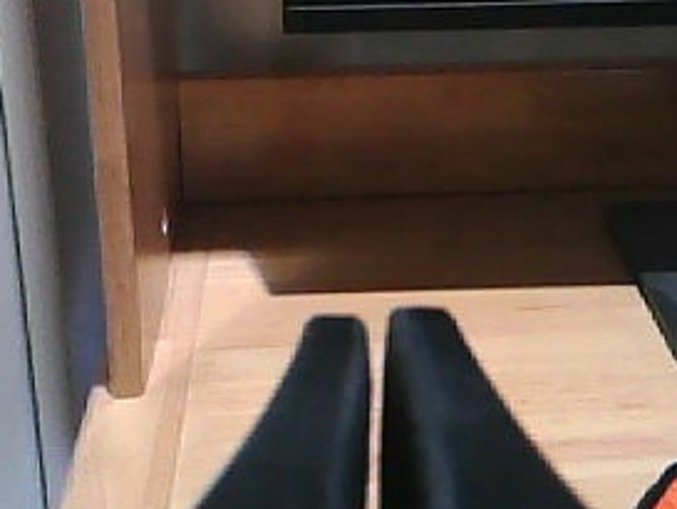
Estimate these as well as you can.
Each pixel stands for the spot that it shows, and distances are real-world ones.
The straight-line distance between the spot at pixel (53,304) and the spot at pixel (402,348) is 57.9cm.
The straight-line distance between the spot at pixel (256,433) and the spot at pixel (457,127) is 67.1cm.
The straight-line distance between the spot at pixel (264,470) and the spot at pixel (405,361) is 2.0cm.
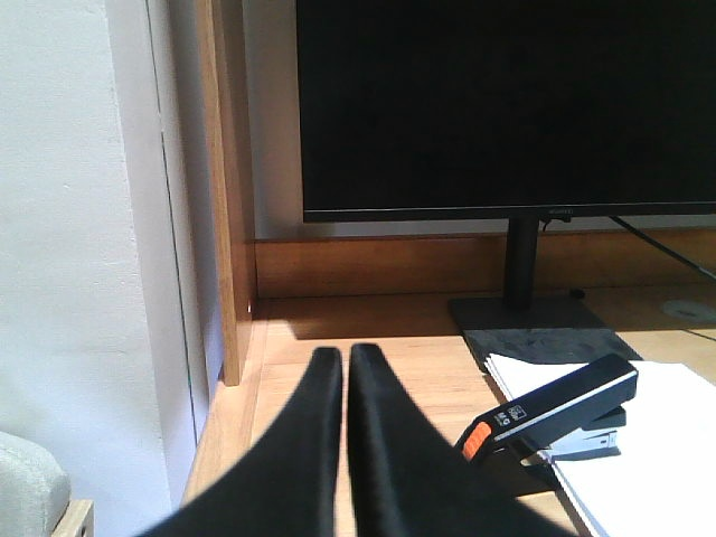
The straight-line distance between the paper at (644,442) and the stapler at (550,410) is 9.0cm.
The straight-line distance between the spot at pixel (19,410) and the spot at pixel (418,188) is 45.0cm.
The straight-line distance between the spot at pixel (49,143) and the spot at pixel (154,459) is 32.7cm.
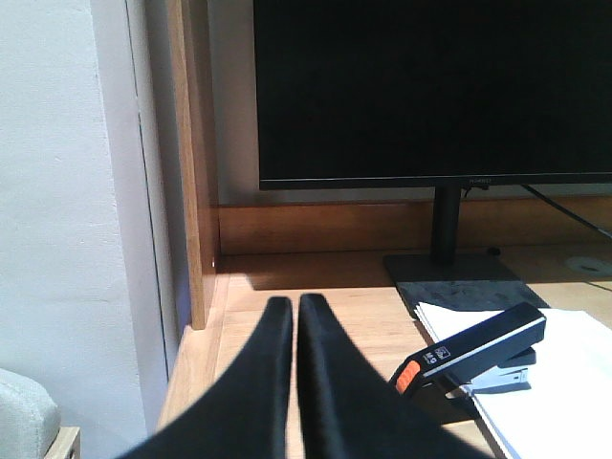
The straight-line distance between the paper at (551,378) and the spot at pixel (283,100) is 39.1cm.
The straight-line distance between the stapler at (474,350) and the spot at pixel (528,268) is 34.1cm.
The straight-line distance between the spot at pixel (228,79) and the spot at pixel (456,38) is 32.9cm.
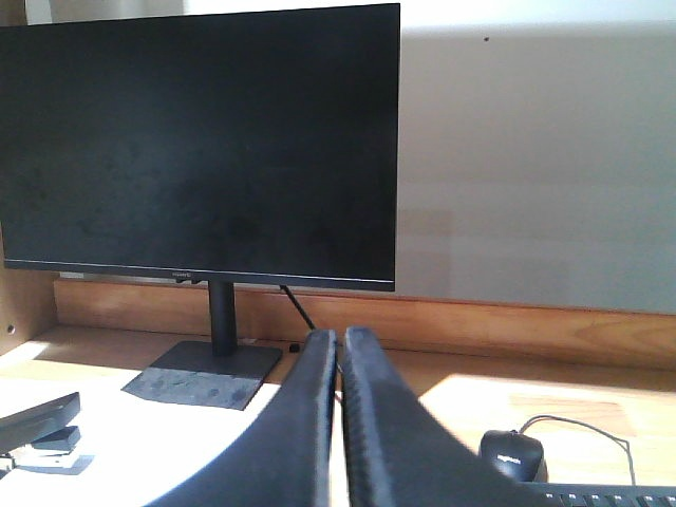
The straight-line distance between the spot at pixel (578,473) and the stapler at (37,419) is 53.4cm.
The straight-line distance between the spot at pixel (668,464) and the spot at pixel (204,102) is 63.3cm.
The straight-line distance between the spot at pixel (537,355) and the spot at pixel (20,176) is 75.9cm.
